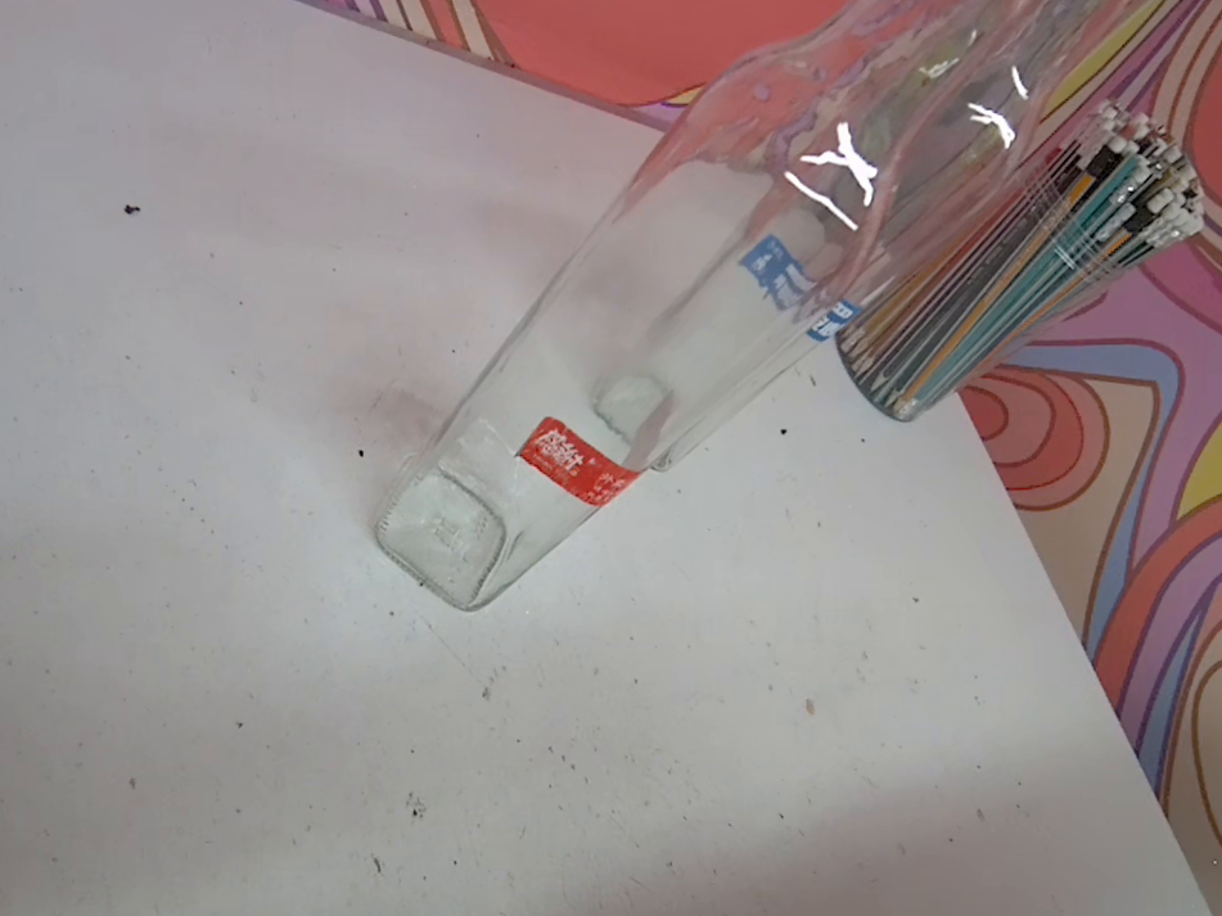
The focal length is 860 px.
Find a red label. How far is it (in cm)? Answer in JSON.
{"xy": [560, 454], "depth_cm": 26.1}
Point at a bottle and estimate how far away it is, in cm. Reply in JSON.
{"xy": [715, 266], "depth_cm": 21.0}
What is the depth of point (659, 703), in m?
0.374
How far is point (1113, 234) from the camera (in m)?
0.471
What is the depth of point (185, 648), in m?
0.277
